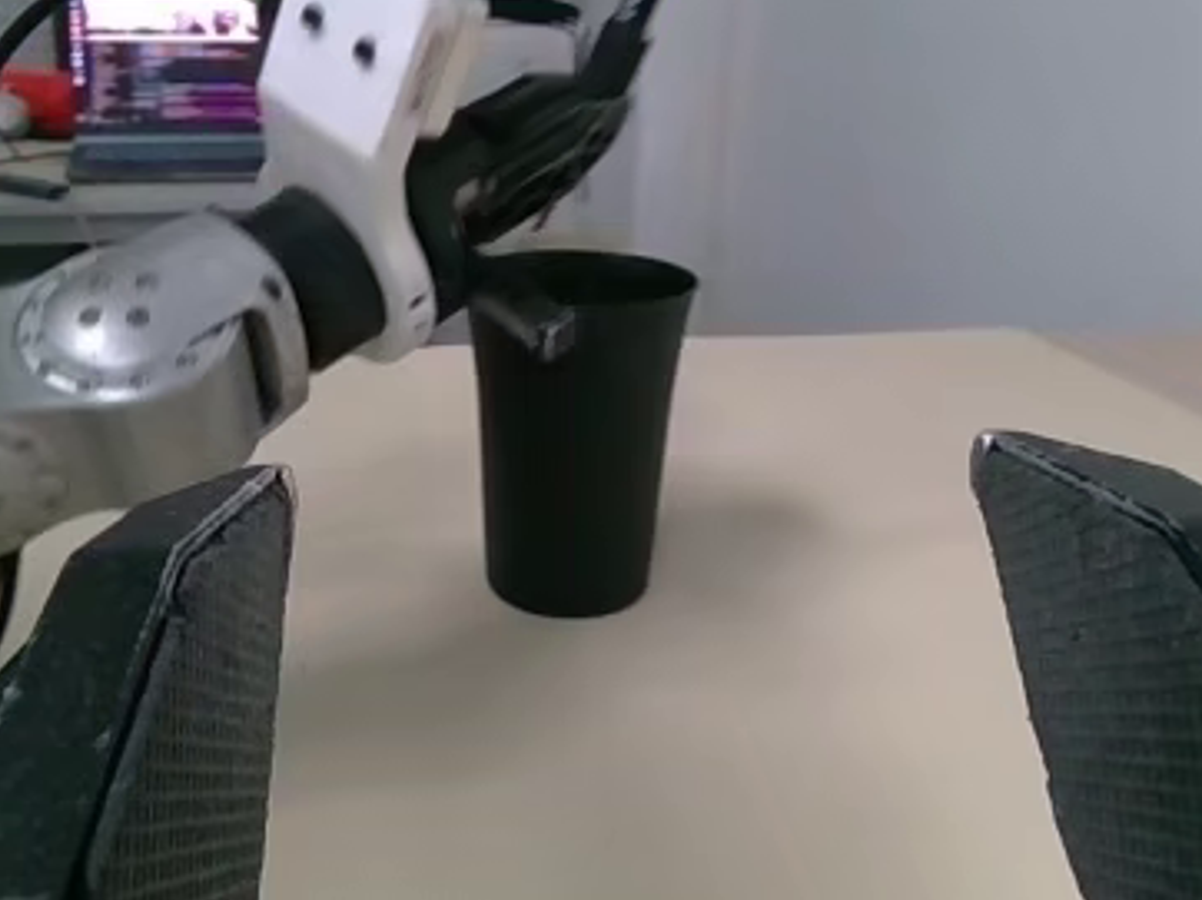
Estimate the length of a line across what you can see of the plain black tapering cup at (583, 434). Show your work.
Physical size ≈ 6.5 cm
Edge pixels: (479, 418), (666, 448)
Size in pixels = √((666 - 479)² + (448 - 418)²) = 189 px
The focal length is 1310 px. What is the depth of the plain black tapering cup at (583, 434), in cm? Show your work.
Depth = focal length × physical size / size in pixels = 1310 × 6.5 / 189 = 45.1 cm
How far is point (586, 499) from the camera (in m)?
0.430
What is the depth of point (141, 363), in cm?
30.5
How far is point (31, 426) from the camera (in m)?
0.302
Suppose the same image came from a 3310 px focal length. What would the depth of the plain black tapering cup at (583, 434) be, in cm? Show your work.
Depth = focal length × physical size / size in pixels = 3310 × 6.5 / 189 = 113.8 cm
